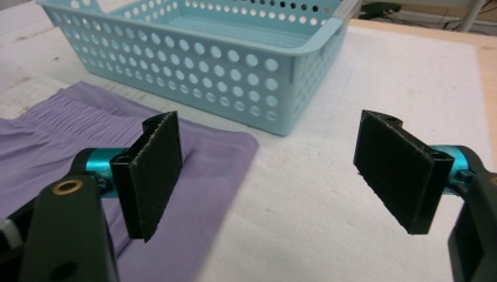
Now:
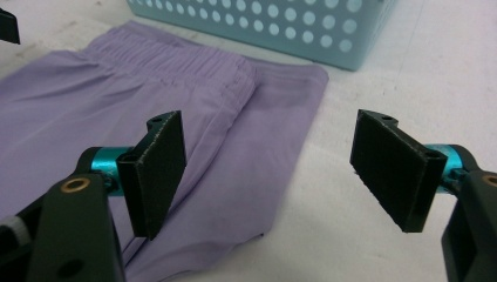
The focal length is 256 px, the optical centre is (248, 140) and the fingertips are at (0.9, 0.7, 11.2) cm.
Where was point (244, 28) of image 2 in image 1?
[186, 93]
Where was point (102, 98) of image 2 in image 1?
[30, 169]
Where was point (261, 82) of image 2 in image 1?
[194, 149]
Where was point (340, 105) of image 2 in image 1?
[266, 171]
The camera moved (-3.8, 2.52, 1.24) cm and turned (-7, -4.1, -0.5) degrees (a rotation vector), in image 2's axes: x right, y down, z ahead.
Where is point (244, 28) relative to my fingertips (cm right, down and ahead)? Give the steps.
Match in image 1: (186, 93)
Lens distortion: small
Corrected for the turn = (186, 93) rotated by (7, 4.1, 0.5) degrees = (204, 60)
Disparity in x = 204 − 244 = -40 px
Pixels from centre = 204 − 248 = -44 px
Depth = (focal length × move right − pixels from centre × move ahead) / disparity = (256 × (-3.8) − (-44) × 1.24) / (-40) = (-972.8 − (-54.56)) / (-40) = -918.24 / (-40) = 23.0 cm
Right of the camera = (x − centre x) × depth / focal length = (244 − 248) × 23.0 / 256 = -0.4 cm
Down from the camera = (y − centre y) × depth / focal length = (28 − 140) × 23.0 / 256 = -10.1 cm
From the fingertips = (right, down, depth) − fingertips = (-0.4, -10.1, 23.0) − (0.9, 0.7, 11.2) = (-1.3, -10.8, 11.8) cm
Between the fingers? no
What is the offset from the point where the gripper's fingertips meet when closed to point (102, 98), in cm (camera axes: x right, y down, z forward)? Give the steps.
Match in image 1: (30, 169)
Lens distortion: small
Corrected for the turn = (30, 169) rotated by (7, 4.1, 0.5) degrees = (61, 135)
Disparity in x = 61 − 102 = -41 px
Pixels from centre = 61 − 248 = -187 px
Depth = (focal length × move right − pixels from centre × move ahead) / disparity = (256 × (-3.8) − (-187) × 1.24) / (-41) = (-972.8 − (-231.88)) / (-41) = -740.92 / (-41) = 18.1 cm
Right of the camera = (x − centre x) × depth / focal length = (102 − 248) × 18.1 / 256 = -10.3 cm
Down from the camera = (y − centre y) × depth / focal length = (98 − 140) × 18.1 / 256 = -3.0 cm
From the fingertips = (right, down, depth) − fingertips = (-10.3, -3.0, 18.1) − (0.9, 0.7, 11.2) = (-11.2, -3.7, 6.9) cm
Between the fingers? no
